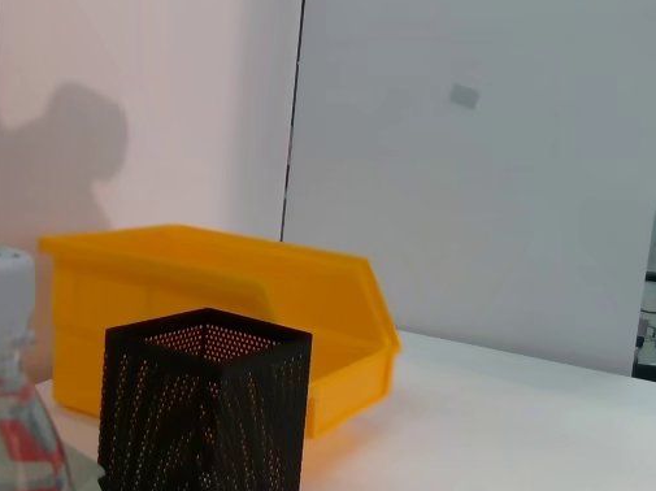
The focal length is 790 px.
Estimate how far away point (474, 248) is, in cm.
83.4
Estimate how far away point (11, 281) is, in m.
0.17
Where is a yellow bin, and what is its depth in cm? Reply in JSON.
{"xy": [213, 291], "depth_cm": 46.7}
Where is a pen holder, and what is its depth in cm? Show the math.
Position in the image: (205, 430)
Opposite edges: (101, 417), (305, 426)
Span in the image = √((305 − 101)² + (426 − 417)²) = 204 px
True span ≈ 9.6 cm
Depth = focal length × true span ÷ span in the image = 790 × 9.6 ÷ 204 = 37.2 cm
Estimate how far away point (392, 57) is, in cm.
84.6
